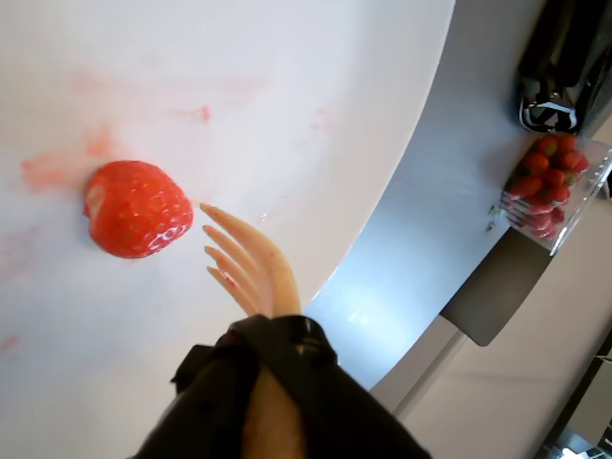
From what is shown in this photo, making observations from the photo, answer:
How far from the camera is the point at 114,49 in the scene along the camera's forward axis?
5.98 inches

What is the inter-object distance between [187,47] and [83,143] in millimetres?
40

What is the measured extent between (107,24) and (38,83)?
23mm

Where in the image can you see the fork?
(254,274)

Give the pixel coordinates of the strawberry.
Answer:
(138,210)

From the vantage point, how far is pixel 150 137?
0.589 feet

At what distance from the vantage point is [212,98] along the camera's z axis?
0.191 metres

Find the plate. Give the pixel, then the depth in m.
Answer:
(244, 67), 0.195 m

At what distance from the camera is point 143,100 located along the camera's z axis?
0.557 feet

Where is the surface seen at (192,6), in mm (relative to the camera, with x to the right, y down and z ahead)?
(-32, -61, 164)

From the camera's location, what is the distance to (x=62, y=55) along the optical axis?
140mm

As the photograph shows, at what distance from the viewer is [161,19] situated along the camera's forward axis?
0.520 feet

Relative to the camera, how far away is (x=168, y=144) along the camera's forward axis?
187mm

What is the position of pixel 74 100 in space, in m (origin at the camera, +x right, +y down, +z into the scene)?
(-0.060, -0.032, 0.150)

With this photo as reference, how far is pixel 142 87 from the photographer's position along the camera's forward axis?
0.548ft

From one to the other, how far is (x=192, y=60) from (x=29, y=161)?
5.6 cm
